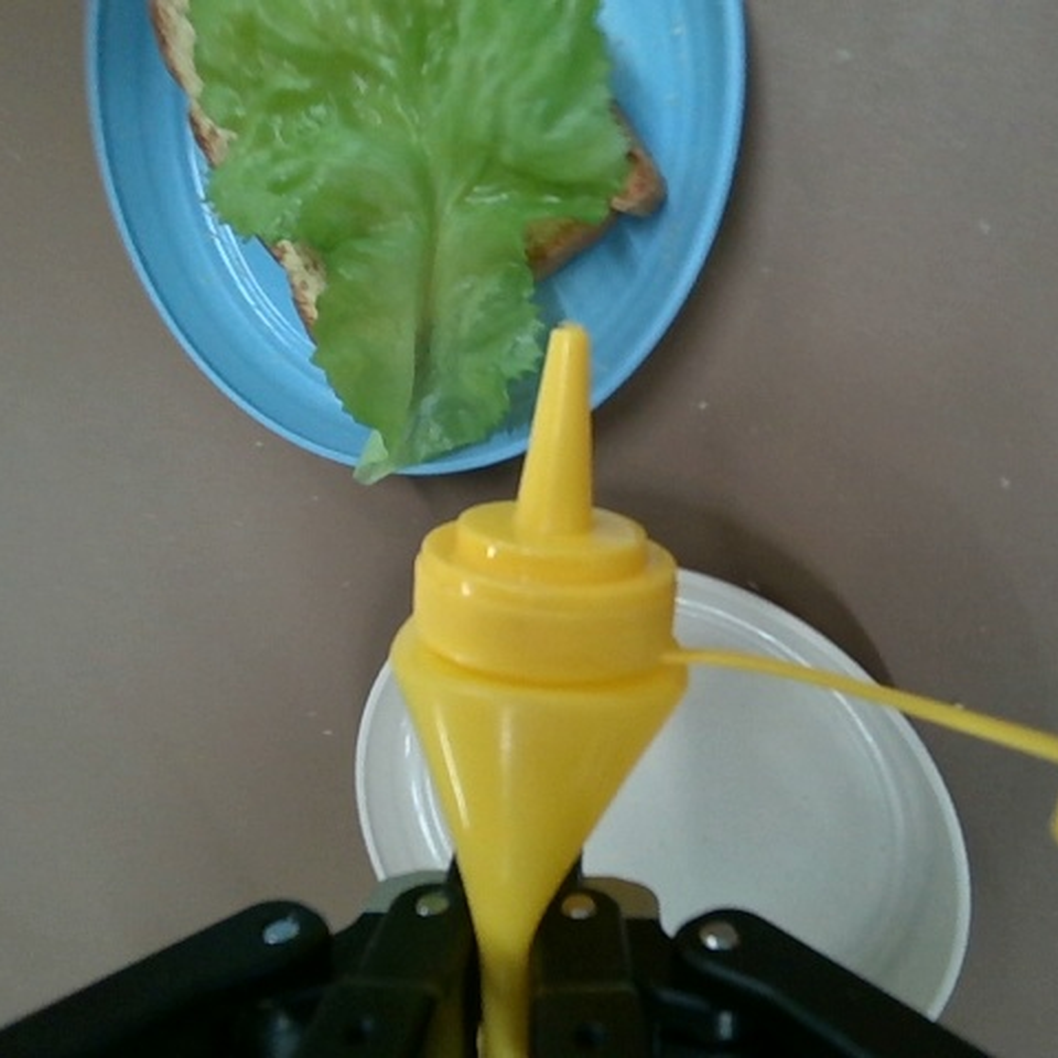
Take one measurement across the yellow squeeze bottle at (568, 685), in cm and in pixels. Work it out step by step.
Real size ≈ 3.6 cm
Edge pixels: (412, 722), (663, 663)
Apparent size = sqrt((663 - 412)^2 + (722 - 663)^2) = 258 px
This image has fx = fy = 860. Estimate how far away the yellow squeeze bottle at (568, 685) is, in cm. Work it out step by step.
Distance from the camera = focal length * real size / apparent size = 860 * 3.6 / 258 = 12.0 cm
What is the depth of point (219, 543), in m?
0.33
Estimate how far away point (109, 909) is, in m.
0.42
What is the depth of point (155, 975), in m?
0.10
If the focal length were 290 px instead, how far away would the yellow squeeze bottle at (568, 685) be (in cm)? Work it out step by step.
Distance from the camera = focal length * real size / apparent size = 290 * 3.6 / 258 = 4.0 cm
